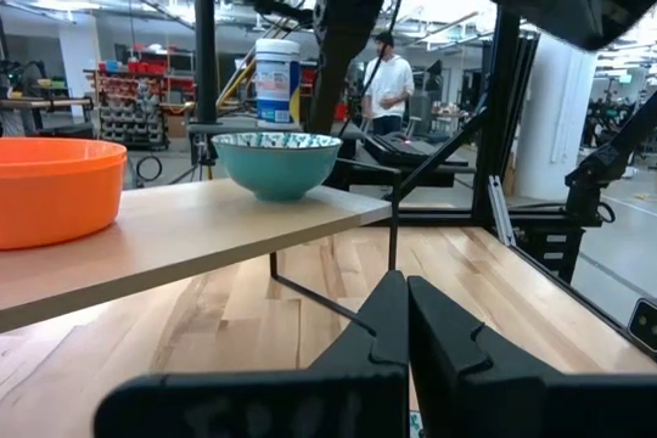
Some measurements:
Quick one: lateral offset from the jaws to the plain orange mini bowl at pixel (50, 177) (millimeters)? Left by 204mm.
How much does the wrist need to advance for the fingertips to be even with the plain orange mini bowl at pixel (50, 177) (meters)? About 0.130m.
